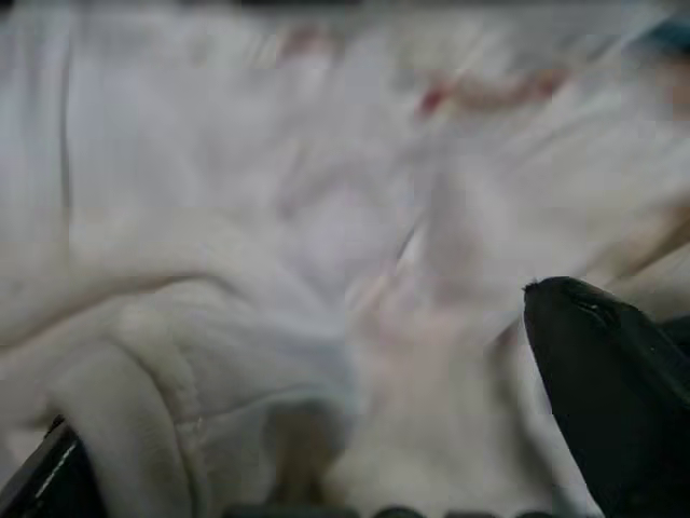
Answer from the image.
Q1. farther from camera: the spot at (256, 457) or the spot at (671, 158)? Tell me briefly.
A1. The spot at (671, 158) is more distant.

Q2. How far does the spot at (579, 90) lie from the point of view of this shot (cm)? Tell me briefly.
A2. About 27 cm from the camera.

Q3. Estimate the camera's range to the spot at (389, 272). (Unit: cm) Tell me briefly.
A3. Roughly 19 cm.

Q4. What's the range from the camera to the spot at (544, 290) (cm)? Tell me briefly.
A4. Close to 9 cm.

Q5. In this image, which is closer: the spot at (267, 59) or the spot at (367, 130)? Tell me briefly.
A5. Should be the spot at (367, 130).

